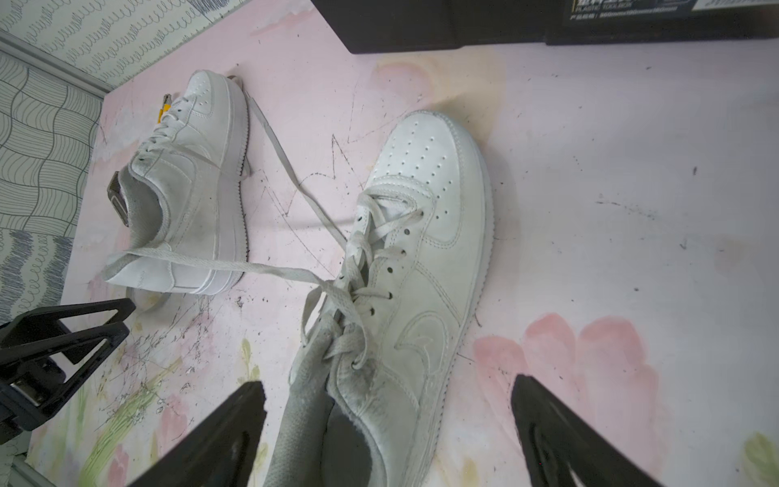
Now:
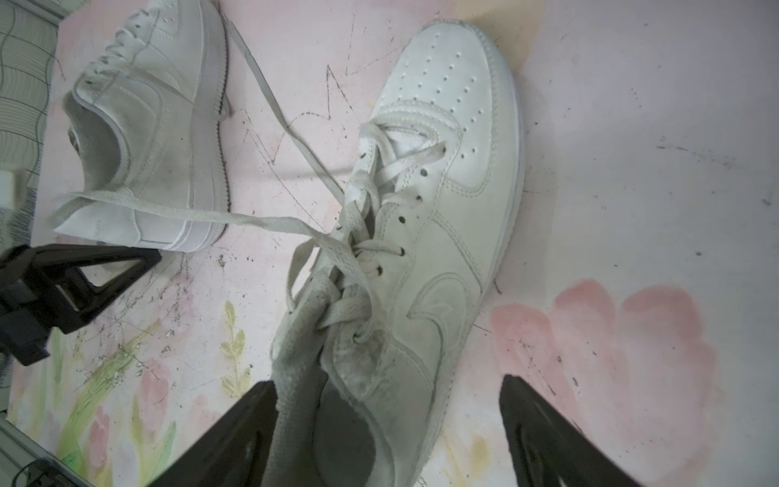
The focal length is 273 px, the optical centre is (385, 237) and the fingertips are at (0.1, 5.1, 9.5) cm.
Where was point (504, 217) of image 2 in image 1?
[475, 264]
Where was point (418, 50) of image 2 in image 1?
[401, 134]
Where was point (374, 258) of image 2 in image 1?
[368, 302]
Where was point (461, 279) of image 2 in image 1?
[439, 316]
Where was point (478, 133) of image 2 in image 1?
[449, 199]
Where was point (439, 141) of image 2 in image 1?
[418, 207]
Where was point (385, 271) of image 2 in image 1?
[376, 312]
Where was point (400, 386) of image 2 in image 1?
[389, 403]
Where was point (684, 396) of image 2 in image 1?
[636, 414]
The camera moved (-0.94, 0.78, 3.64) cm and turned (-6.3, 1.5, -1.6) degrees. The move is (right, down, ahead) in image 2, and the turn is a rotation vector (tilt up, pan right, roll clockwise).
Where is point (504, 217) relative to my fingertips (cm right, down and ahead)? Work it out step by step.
In image 1: (475, 264)
Lens distortion: small
Corrected for the turn = (475, 264) rotated by (6.3, -1.5, 1.6) degrees = (466, 236)
Shift in x = 466 - 504 = -38 px
Pixels from centre = 466 - 385 = 81 px
Depth = (focal length * move right - pixels from centre * move ahead) / shift = (273 * (-0.94) - 81 * 3.64) / (-38) = (-256.62 - 294.84) / (-38) = -551.46 / (-38) = 14.5 cm
Right of the camera = (x - centre x) * depth / focal length = (504 - 385) * 14.5 / 273 = 6.3 cm
Down from the camera = (y - centre y) * depth / focal length = (217 - 237) * 14.5 / 273 = -1.1 cm
Offset = (right, down, depth) - fingertips = (6.3, -1.1, 14.5) - (0.1, 5.1, 9.5) = (6.2, -6.2, 5.0) cm
If I closed now, would that point be between the fingertips? no
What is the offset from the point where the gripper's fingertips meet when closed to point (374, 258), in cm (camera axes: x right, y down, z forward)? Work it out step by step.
In image 1: (368, 302)
Lens distortion: small
Corrected for the turn = (368, 302) rotated by (6.3, -1.5, 1.6) degrees = (360, 270)
Shift in x = 360 - 374 = -14 px
Pixels from centre = 360 - 385 = -25 px
Depth = (focal length * move right - pixels from centre * move ahead) / shift = (273 * (-0.94) - (-25) * 3.64) / (-14) = (-256.62 - (-91)) / (-14) = -165.62 / (-14) = 11.8 cm
Right of the camera = (x - centre x) * depth / focal length = (374 - 385) * 11.8 / 273 = -0.5 cm
Down from the camera = (y - centre y) * depth / focal length = (258 - 237) * 11.8 / 273 = 0.9 cm
Offset = (right, down, depth) - fingertips = (-0.5, 0.9, 11.8) - (0.1, 5.1, 9.5) = (-0.6, -4.2, 2.3) cm
If I closed now, would that point be between the fingertips? no
